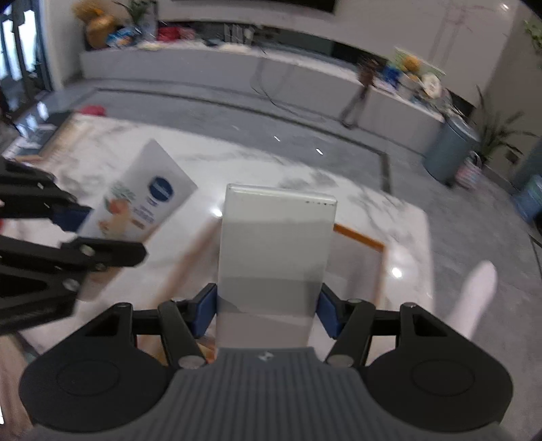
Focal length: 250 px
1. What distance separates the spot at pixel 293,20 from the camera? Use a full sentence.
Measured from the camera, the spot at pixel 293,20 is 4.2ft away.
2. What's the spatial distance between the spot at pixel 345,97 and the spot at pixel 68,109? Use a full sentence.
The distance separating the spot at pixel 345,97 and the spot at pixel 68,109 is roughly 6.8ft.
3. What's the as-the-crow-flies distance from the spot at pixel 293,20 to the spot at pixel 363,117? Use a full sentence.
A string stretched from the spot at pixel 293,20 to the spot at pixel 363,117 would measure 2.7ft.
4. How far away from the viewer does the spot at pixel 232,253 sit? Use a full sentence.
From where the picture was taken, the spot at pixel 232,253 is about 0.4ft away.
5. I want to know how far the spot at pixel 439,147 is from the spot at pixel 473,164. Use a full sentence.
The real-world distance between the spot at pixel 439,147 and the spot at pixel 473,164 is approximately 1.0ft.
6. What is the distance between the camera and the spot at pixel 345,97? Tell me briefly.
The depth at the spot at pixel 345,97 is 4.6ft.
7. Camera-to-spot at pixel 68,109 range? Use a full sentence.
By my estimate, the spot at pixel 68,109 is 4.6ft from the camera.
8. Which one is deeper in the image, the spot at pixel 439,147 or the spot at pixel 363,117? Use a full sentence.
Seen from the camera, of the spot at pixel 363,117 and the spot at pixel 439,147 the further one is the spot at pixel 363,117.
